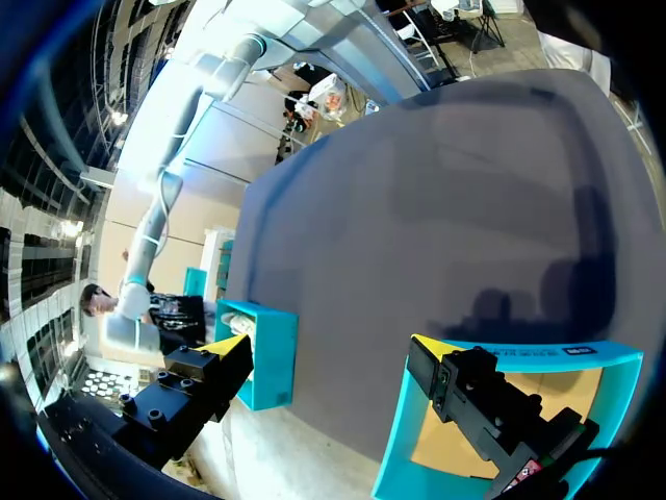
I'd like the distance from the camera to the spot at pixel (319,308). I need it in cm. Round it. about 58 cm
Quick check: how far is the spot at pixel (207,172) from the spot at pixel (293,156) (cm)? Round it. about 162 cm
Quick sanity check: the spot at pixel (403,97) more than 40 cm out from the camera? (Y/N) Y
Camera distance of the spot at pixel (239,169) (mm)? about 2242 mm
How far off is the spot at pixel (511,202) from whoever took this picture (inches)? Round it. about 12 in
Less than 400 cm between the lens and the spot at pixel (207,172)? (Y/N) Y
